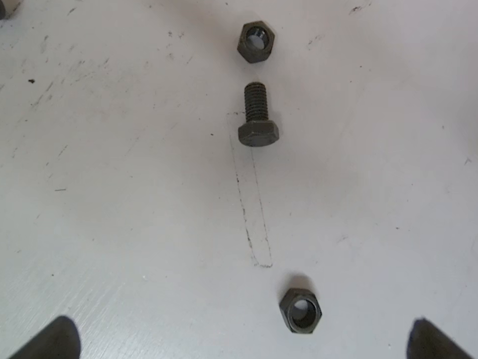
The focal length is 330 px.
> What distance along the pointing axis separates the jaws from the black nut?
7.3 cm
> Robot self-check: advance 15 cm in gripper direction; still short of the black screw?
nope
> Side of the black screw with respect to the end effector: left or right?
right
> Need the left-right offset of the black nut wrt the fingertips.
right 3.5 cm
> Vertically, in the gripper's view, how far is the black screw from the jaws' center line?
up 1.5 cm
